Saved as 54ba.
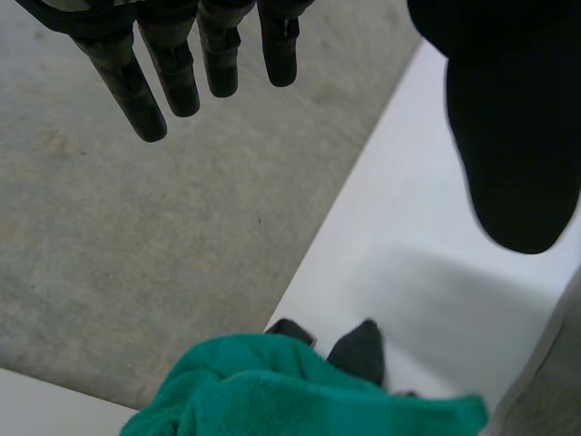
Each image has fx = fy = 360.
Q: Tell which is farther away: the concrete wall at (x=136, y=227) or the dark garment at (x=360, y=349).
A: concrete wall
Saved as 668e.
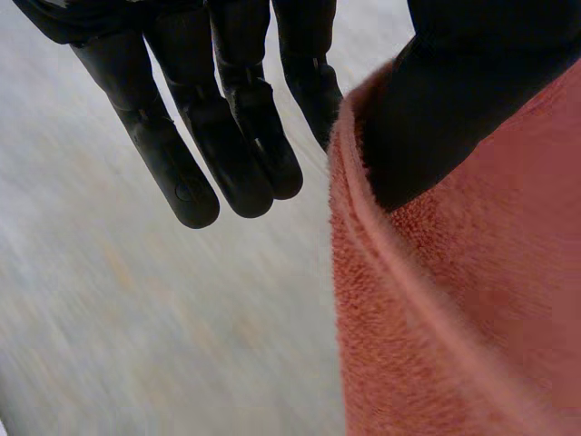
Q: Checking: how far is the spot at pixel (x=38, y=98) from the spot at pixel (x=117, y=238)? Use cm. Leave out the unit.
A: 31
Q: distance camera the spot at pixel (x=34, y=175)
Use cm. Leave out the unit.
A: 58
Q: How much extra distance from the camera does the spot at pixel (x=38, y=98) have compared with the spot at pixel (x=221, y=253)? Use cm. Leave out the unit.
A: 9
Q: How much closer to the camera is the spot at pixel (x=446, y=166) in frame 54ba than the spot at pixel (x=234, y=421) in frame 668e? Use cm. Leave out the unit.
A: 7
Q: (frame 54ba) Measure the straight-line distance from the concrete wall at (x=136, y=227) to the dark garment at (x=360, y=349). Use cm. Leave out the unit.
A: 38
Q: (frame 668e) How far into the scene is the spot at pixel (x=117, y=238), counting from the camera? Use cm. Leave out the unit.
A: 54
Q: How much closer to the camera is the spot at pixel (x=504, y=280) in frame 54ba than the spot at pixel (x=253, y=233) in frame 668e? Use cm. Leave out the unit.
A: 27
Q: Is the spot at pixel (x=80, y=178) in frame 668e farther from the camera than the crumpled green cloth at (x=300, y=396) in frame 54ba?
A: Yes
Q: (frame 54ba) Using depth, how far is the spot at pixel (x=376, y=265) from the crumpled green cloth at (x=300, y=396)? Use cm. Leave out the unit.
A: 20
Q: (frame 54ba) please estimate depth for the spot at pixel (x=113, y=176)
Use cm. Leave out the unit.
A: 52
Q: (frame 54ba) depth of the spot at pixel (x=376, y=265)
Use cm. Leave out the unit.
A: 42
